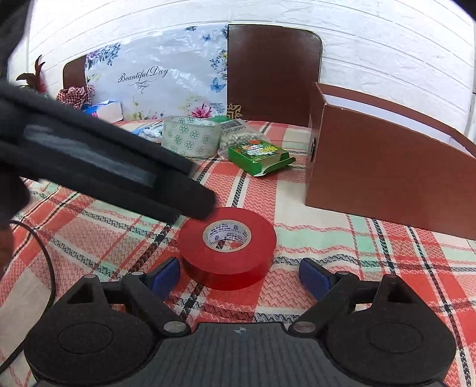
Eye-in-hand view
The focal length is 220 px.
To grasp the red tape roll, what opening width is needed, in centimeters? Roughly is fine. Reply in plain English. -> About 6 cm, judging by the image.
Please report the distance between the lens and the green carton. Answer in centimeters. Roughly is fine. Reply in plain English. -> Approximately 26 cm.
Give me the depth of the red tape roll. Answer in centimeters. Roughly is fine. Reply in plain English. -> The red tape roll sits about 13 cm away.
